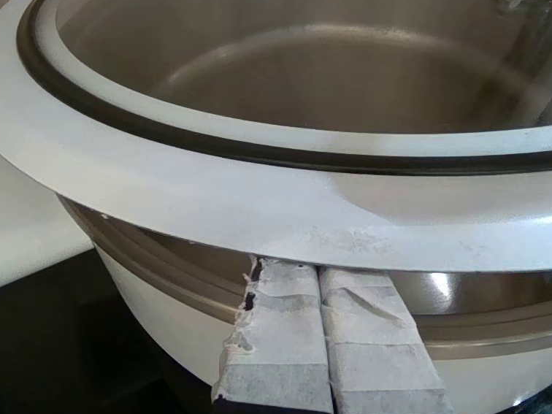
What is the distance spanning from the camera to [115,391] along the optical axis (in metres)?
0.241

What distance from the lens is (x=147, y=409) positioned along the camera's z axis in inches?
9.22

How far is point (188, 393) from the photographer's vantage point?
24.0 centimetres

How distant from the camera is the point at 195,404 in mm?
237

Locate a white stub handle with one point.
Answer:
(13, 223)

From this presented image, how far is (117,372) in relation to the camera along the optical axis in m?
0.249

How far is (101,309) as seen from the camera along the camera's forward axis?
275mm

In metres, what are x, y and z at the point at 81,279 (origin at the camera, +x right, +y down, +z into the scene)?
(-0.121, 0.045, 0.289)

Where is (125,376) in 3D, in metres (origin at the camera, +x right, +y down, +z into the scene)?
(-0.080, 0.090, 0.247)

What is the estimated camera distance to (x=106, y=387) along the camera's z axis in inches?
9.55

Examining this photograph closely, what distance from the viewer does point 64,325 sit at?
0.268 metres

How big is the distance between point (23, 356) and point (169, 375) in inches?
3.31

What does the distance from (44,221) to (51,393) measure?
10.3 cm
